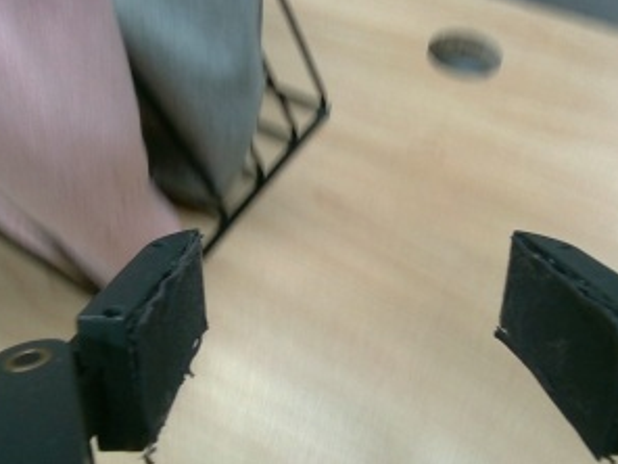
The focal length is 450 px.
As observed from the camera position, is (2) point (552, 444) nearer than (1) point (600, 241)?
Yes

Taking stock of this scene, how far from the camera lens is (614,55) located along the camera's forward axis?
1.000 ft

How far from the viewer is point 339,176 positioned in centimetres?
23.9

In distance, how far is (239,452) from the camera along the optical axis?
0.535ft

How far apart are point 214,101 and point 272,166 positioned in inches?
2.60

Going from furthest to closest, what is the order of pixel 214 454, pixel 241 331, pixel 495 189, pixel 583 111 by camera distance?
1. pixel 583 111
2. pixel 495 189
3. pixel 241 331
4. pixel 214 454

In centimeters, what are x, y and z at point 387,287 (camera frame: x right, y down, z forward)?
(3.5, 2.5, 20.2)

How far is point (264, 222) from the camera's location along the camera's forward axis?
22.1 cm

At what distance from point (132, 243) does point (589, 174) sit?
23.2cm

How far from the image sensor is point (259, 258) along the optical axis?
0.689ft

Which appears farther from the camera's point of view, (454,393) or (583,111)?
(583,111)

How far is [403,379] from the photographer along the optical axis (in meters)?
0.177

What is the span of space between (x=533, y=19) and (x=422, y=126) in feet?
0.498

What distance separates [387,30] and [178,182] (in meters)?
0.193

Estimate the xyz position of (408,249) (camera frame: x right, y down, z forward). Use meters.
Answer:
(0.047, 0.008, 0.214)

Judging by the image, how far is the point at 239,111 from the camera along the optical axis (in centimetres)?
19.0

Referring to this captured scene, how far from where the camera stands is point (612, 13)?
1.371 m

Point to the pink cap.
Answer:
[7,105]
